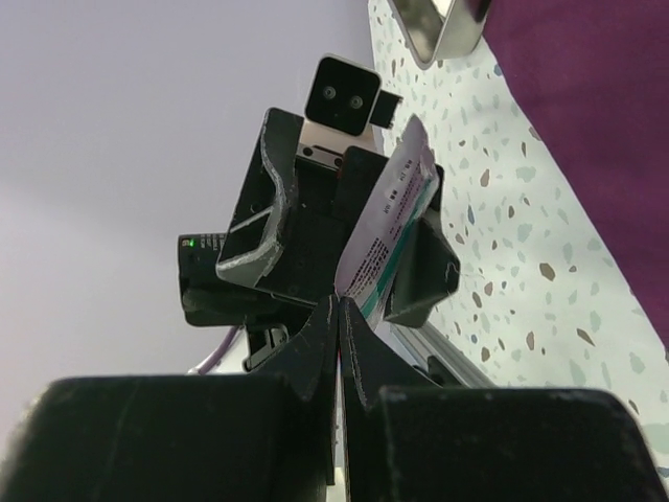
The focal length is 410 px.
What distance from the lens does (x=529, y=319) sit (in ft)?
1.258

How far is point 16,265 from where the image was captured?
0.630m

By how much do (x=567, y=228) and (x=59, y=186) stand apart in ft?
2.232

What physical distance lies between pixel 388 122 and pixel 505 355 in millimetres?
295

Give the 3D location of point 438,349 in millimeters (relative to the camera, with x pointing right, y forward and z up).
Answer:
(141, 606, -136)

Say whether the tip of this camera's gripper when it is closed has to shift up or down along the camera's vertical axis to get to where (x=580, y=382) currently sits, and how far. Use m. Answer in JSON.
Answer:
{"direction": "down", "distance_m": 0.084}

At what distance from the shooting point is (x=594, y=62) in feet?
0.843

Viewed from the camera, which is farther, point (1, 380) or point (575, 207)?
point (1, 380)

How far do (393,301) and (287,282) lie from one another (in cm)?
5.5

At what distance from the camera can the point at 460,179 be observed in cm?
45.4

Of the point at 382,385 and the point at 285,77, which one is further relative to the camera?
the point at 285,77

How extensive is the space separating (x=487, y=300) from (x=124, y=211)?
556 mm

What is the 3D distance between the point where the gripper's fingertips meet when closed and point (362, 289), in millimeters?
13

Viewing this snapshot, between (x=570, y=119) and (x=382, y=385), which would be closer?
(x=382, y=385)

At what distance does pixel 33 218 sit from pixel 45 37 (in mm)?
258

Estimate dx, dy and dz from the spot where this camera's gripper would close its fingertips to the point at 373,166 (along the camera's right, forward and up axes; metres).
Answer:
(0.020, 0.097, 0.072)

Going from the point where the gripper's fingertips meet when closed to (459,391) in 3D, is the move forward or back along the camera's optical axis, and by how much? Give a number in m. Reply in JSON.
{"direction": "back", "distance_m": 0.116}

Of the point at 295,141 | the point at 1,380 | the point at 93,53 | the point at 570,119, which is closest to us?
the point at 295,141

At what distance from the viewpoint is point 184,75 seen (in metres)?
0.619

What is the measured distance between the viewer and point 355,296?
0.156m

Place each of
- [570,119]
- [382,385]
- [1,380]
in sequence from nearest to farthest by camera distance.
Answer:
1. [382,385]
2. [570,119]
3. [1,380]

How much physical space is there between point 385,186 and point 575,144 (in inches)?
7.65

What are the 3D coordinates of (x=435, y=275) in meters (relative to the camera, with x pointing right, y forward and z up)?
(0.036, 0.160, -0.007)

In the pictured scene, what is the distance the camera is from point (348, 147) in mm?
247

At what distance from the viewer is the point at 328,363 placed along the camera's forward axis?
8.7 cm

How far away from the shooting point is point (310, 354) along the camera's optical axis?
92 millimetres

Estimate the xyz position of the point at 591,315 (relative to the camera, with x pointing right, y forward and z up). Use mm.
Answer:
(187, 306, -43)
